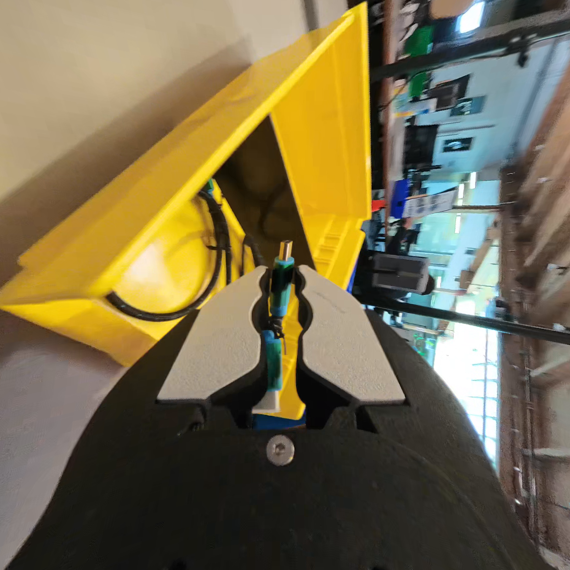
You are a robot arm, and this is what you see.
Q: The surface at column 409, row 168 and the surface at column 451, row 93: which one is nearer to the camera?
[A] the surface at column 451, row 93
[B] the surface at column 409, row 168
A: [A]
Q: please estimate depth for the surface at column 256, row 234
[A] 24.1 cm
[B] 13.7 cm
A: [A]
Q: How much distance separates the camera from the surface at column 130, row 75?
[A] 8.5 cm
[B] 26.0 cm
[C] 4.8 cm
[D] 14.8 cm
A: [D]
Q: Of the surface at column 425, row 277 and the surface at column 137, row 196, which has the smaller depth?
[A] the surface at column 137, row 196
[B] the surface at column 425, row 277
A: [A]
